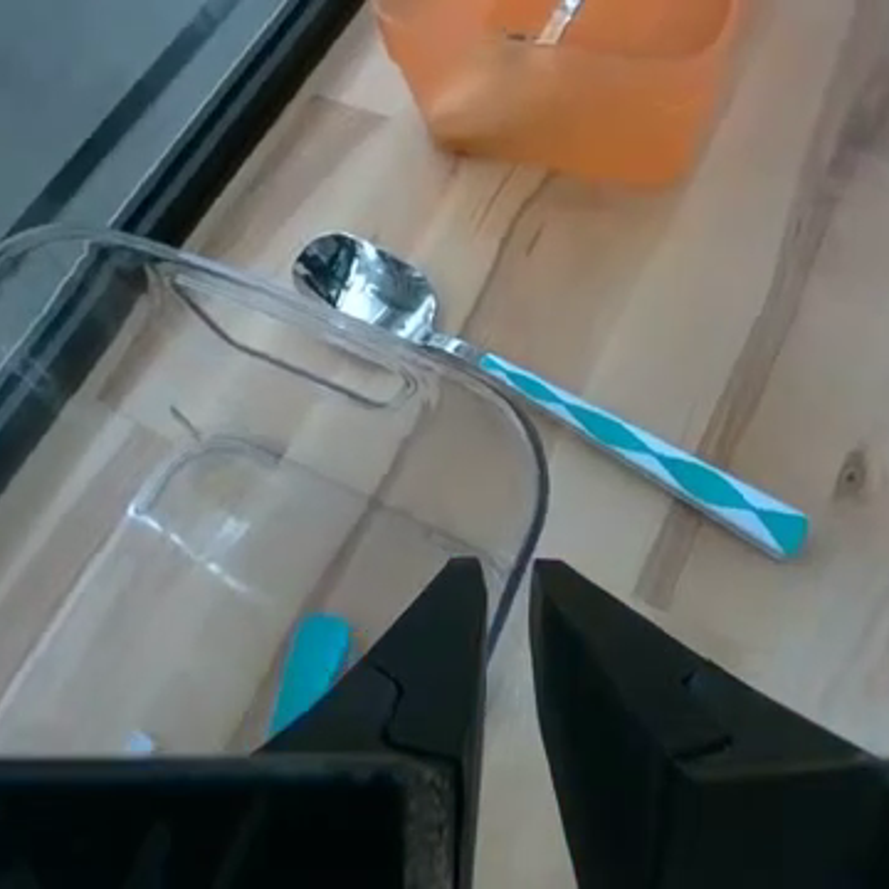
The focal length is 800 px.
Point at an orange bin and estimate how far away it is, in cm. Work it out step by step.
Pixel: (593, 102)
Edge pixels: (413, 92), (719, 92)
Size in the image = 719 - 413 = 306 px
True size ≈ 11.5 cm
Distance = focal length · true size / size in the image = 800 · 11.5 / 306 = 30.1 cm
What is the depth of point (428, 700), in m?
0.066
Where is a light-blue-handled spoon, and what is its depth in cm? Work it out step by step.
Pixel: (354, 272)
Edge pixels: (305, 249), (806, 531)
Size in the image = √((806 - 305)² + (531 - 249)²) = 575 px
True size ≈ 19.9 cm
Distance = focal length · true size / size in the image = 800 · 19.9 / 575 = 27.7 cm
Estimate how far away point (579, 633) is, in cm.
8.0
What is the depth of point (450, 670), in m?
0.071
